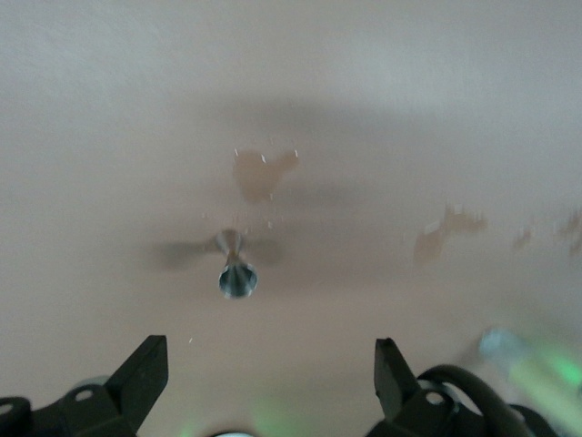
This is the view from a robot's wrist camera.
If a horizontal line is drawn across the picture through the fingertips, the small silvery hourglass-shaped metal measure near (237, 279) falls above it.
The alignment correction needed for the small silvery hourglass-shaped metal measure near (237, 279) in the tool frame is 0.060 m to the left and 0.034 m down.
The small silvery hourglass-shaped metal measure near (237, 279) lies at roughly 0.440 m from the camera.
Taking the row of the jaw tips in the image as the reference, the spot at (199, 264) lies above it.
